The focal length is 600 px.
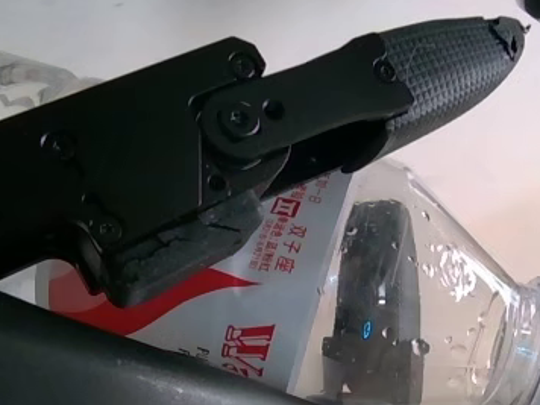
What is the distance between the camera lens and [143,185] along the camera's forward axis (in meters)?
0.075

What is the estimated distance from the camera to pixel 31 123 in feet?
0.240

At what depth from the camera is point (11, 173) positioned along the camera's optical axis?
0.071m

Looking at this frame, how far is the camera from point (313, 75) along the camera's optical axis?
8.7 cm

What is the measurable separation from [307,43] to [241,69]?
0.699 ft

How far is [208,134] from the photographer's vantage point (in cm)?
7.9

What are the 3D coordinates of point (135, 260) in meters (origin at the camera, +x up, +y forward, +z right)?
(-0.007, 0.074, -0.017)

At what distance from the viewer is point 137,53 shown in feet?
0.776

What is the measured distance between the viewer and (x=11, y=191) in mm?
70

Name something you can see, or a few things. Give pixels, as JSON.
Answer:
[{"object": "bottle", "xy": [464, 302]}]

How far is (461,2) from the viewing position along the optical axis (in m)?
0.331

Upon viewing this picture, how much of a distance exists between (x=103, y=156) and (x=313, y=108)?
29 mm

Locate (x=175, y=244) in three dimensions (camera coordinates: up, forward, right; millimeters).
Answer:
(-6, 77, -12)
